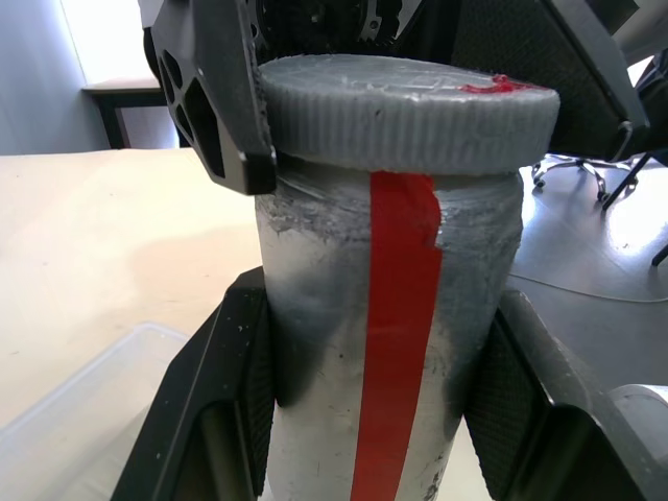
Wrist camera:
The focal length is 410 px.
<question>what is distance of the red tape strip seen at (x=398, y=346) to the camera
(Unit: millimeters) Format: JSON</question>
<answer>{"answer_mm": 63}</answer>
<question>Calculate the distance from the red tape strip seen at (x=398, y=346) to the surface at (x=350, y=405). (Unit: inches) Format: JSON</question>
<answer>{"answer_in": 0.6}</answer>
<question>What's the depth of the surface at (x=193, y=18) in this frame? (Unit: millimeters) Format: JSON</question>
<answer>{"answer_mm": 59}</answer>
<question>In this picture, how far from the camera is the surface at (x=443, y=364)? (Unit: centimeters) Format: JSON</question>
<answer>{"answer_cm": 6.7}</answer>
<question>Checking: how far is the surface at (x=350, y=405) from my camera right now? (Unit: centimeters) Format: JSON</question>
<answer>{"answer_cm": 7.0}</answer>
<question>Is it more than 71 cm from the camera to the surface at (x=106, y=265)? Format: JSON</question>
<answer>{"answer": false}</answer>
